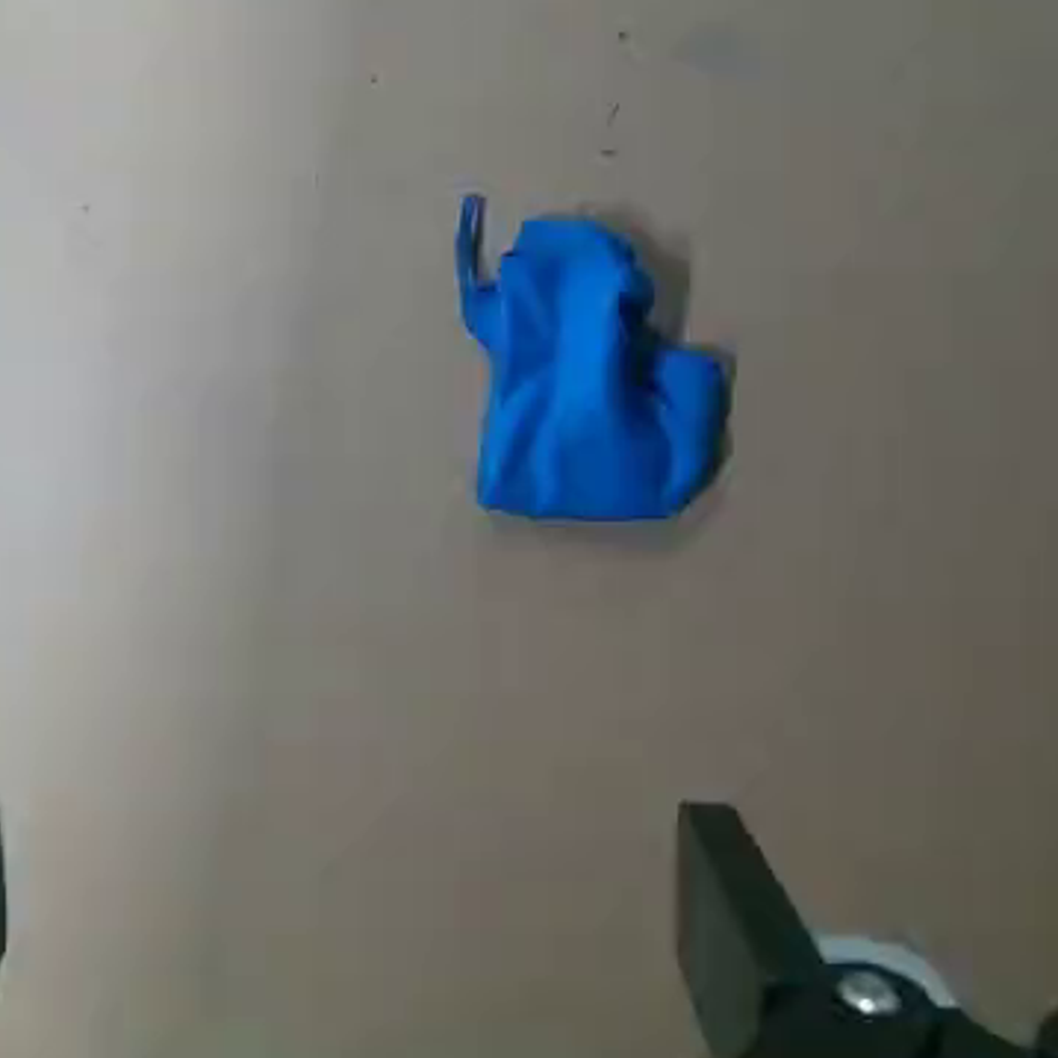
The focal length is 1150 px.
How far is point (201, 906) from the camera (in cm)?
61.6
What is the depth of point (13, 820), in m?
0.61
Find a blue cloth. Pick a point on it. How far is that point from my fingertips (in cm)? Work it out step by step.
Where the fingertips would meet: at (348, 814), depth ≈ 15.6 cm
Blue cloth: at (605, 417), depth ≈ 54.3 cm
Forward = object depth - fingertip depth = 54.3 - 15.6 = 38.7 cm
Right of the fingertips ≈ 10.1 cm
Down from the fingertips ≈ -5.4 cm
Straight-line distance = √(forward² + right² + down²) = √(38.7² + 10.1² + (-5.4)²) = 40.4 cm
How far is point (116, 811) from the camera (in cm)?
60.9
